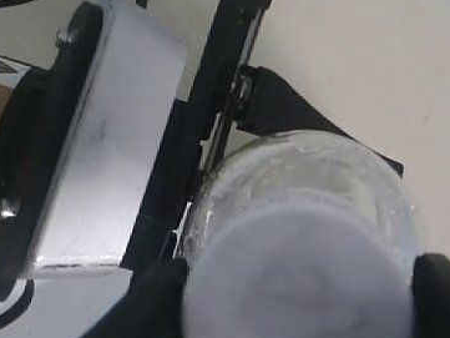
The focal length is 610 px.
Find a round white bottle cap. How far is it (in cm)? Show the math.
Location: (296, 336)
Edge pixels: (183, 319), (411, 319)
Apparent size = 411 - 183 = 228 px
True size ≈ 3.8 cm
Distance from the camera = focal length × true size / apparent size = 610 × 3.8 / 228 = 10.2 cm
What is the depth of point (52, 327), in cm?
30.9
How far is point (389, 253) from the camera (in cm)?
10.4
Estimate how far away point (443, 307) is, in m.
0.097
